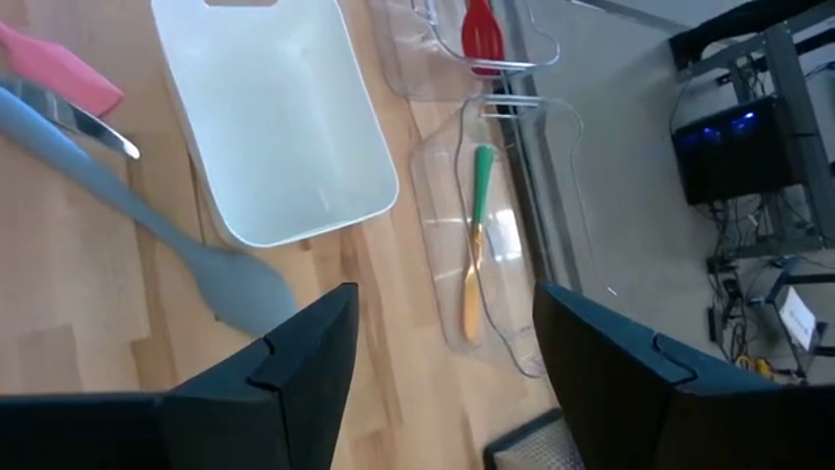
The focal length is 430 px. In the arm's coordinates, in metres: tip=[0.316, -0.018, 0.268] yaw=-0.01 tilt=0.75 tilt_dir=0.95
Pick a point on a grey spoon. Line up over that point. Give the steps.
Grey spoon: pixel (248, 295)
Where the gripper would land: (266, 323)
Offset right in the image ≈ -0.016 m
Offset up in the image ≈ 0.023 m
Image right, in the arm's axes = (cos(yaw), sin(yaw)) = (cos(-0.01), sin(-0.01)) = (1.000, -0.010)
Image up, in the arm's axes = (-sin(yaw), cos(yaw)) = (0.010, 1.000)
Move = offset right × image right + offset up × image up = -0.016 × (1.000, -0.010) + 0.023 × (0.010, 1.000) = (-0.016, 0.023) m
Goal = tip + move = (0.316, -0.018) + (-0.016, 0.023) = (0.300, 0.005) m
Distance to move = √((-0.016)² + 0.023²) = 0.028 m
Lined up before the move (within 0.02 m)? 0.028 ≥ 0.02, so no
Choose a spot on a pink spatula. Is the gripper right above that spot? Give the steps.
Pink spatula: pixel (45, 63)
Where the gripper would land: (266, 323)
Offset right in the image ≈ -0.170 m
Offset up in the image ≈ 0.177 m
Image right, in the arm's axes = (cos(yaw), sin(yaw)) = (cos(-0.01), sin(-0.01)) = (1.000, -0.010)
Image up, in the arm's axes = (-sin(yaw), cos(yaw)) = (0.010, 1.000)
Move = offset right × image right + offset up × image up = -0.170 × (1.000, -0.010) + 0.177 × (0.010, 1.000) = (-0.168, 0.179) m
Goal = tip + move = (0.316, -0.018) + (-0.168, 0.179) = (0.148, 0.161) m
Distance to move = √((-0.168)² + 0.179²) = 0.245 m
Lined up (within 0.02 m)? 0.245 ≥ 0.02, so no
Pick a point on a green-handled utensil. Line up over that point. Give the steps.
Green-handled utensil: pixel (485, 150)
Where the gripper would land: (266, 323)
Offset right in the image ≈ 0.233 m
Offset up in the image ≈ 0.205 m
Image right, in the arm's axes = (cos(yaw), sin(yaw)) = (cos(-0.01), sin(-0.01)) = (1.000, -0.010)
Image up, in the arm's axes = (-sin(yaw), cos(yaw)) = (0.010, 1.000)
Move = offset right × image right + offset up × image up = 0.233 × (1.000, -0.010) + 0.205 × (0.010, 1.000) = (0.235, 0.203) m
Goal = tip + move = (0.316, -0.018) + (0.235, 0.203) = (0.551, 0.185) m
Distance to move = √(0.235² + 0.203²) = 0.311 m
Lined up before the move (within 0.02 m)? 0.311 ≥ 0.02, so no
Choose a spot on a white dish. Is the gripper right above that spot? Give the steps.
White dish: pixel (291, 156)
Where the gripper would land: (266, 323)
Offset right in the image ≈ 0.009 m
Offset up in the image ≈ 0.149 m
Image right, in the arm's axes = (cos(yaw), sin(yaw)) = (cos(-0.01), sin(-0.01)) = (1.000, -0.010)
Image up, in the arm's axes = (-sin(yaw), cos(yaw)) = (0.010, 1.000)
Move = offset right × image right + offset up × image up = 0.009 × (1.000, -0.010) + 0.149 × (0.010, 1.000) = (0.010, 0.149) m
Goal = tip + move = (0.316, -0.018) + (0.010, 0.149) = (0.326, 0.131) m
Distance to move = √(0.010² + 0.149²) = 0.149 m
Lined up (within 0.02 m)? 0.149 ≥ 0.02, so no
